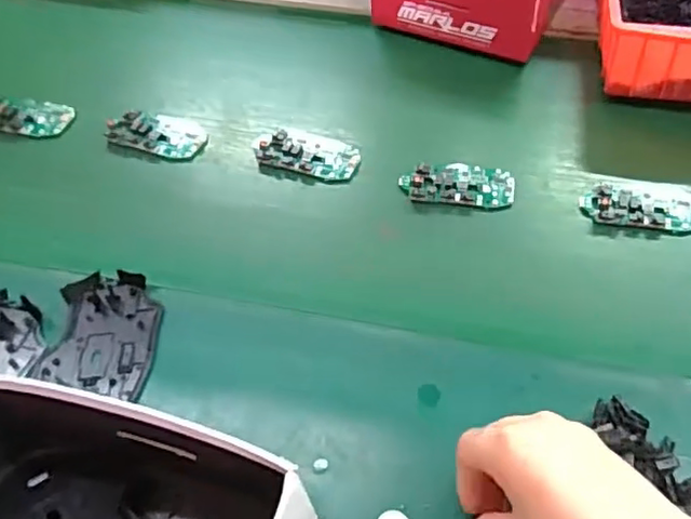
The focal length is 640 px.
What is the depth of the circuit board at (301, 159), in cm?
59.3
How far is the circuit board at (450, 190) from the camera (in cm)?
56.5
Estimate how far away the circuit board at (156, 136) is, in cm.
60.7
